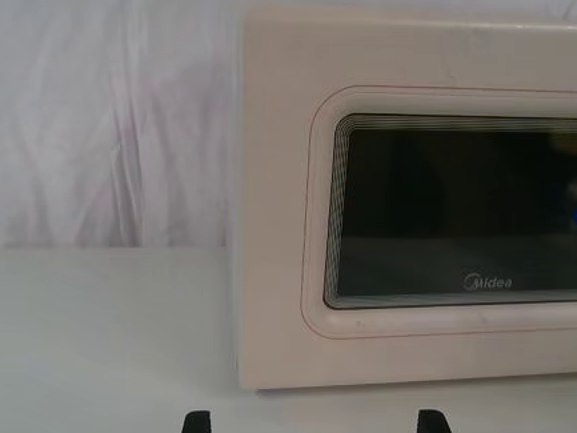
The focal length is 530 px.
1. Is the point at (20, 68) nearer to the camera than the point at (401, 380), or the other way round? Use a full sentence.
Of the two, the point at (401, 380) and the point at (20, 68), the one nearest the camera is the point at (401, 380).
2. Which of these two is further from the camera: the door @ (453, 213), the point at (227, 75)? Use a full sentence.
Between the door @ (453, 213) and the point at (227, 75), the one lying at greater depth is the point at (227, 75).
3. Distance from camera: which is greater, the point at (520, 301) or the point at (240, 269)? Use a full sentence.
Given the point at (520, 301) and the point at (240, 269), the farther one from the lens is the point at (520, 301).
4. What's the range from the camera to the point at (287, 333)? Tell me briefly.
The camera depth at the point at (287, 333) is 34.0 cm.
5. So how far away from us is the point at (247, 352) in this picture? Use a full sentence.
As far as I can tell, the point at (247, 352) is 34.2 cm from the camera.
